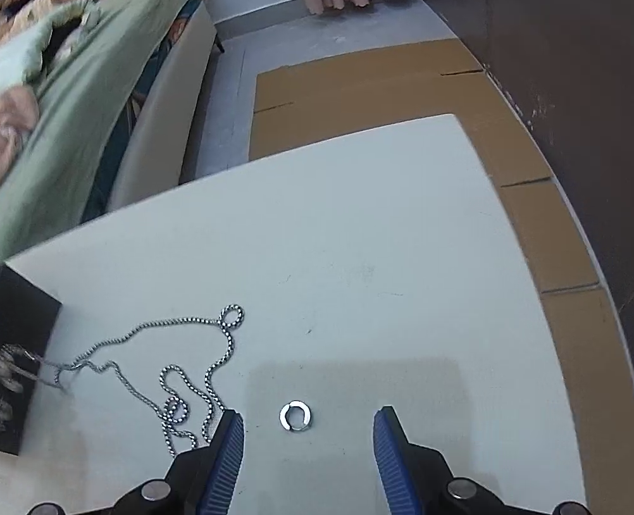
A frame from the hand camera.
Input: Next: the spot at pixel (340, 290) or the spot at pixel (359, 394), which is closer to the camera? Reply in plain English.
Output: It looks like the spot at pixel (359, 394) is nearer.
Input: Find the real distance, not the image one, between the spot at pixel (552, 93) and the spot at pixel (340, 290). Reply in plain English.
Output: Looks like 75.2 cm.
Input: Which is at a greater distance from the camera, the spot at pixel (298, 261) or the spot at pixel (229, 448)? Reply in plain English.
Output: I'd go with the spot at pixel (298, 261).
Input: How far is the spot at pixel (359, 394) away from the spot at pixel (298, 261)? Reply in plain English.
Output: That's roughly 7.6 cm.
Input: What distance is the spot at pixel (233, 78) from the camera at? Reply in plain English.
Output: It's about 126.9 cm away.
